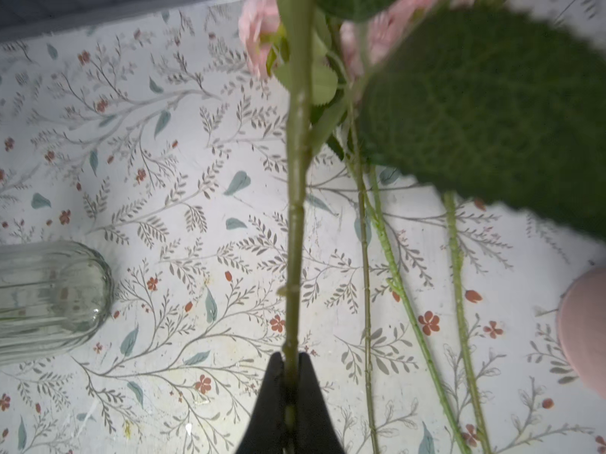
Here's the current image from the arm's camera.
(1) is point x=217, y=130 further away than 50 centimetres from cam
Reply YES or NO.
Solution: NO.
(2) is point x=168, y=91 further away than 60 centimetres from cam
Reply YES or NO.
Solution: NO.
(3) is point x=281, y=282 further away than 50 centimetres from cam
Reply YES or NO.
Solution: NO.
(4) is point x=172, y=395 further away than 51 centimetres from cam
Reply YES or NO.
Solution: NO.
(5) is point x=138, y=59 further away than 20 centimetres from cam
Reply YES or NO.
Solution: YES.
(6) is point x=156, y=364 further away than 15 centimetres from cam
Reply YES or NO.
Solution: YES.
